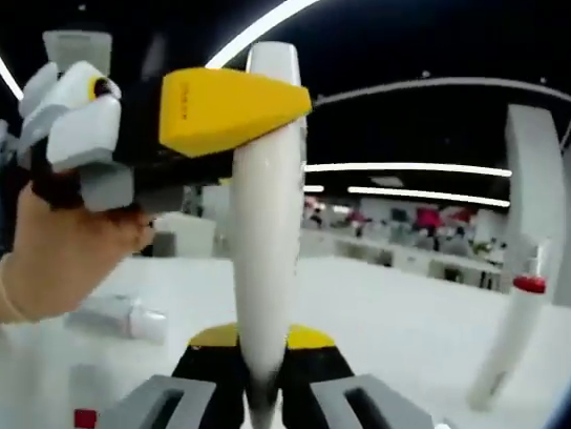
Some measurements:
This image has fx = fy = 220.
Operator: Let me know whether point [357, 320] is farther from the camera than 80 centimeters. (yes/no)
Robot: No
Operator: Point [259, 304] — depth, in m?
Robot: 0.070 meters
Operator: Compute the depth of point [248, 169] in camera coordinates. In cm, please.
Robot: 7.0 centimeters
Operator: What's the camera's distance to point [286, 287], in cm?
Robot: 7.5 centimeters
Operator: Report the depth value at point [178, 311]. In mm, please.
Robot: 292 millimeters
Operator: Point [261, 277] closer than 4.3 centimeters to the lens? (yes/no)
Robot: No
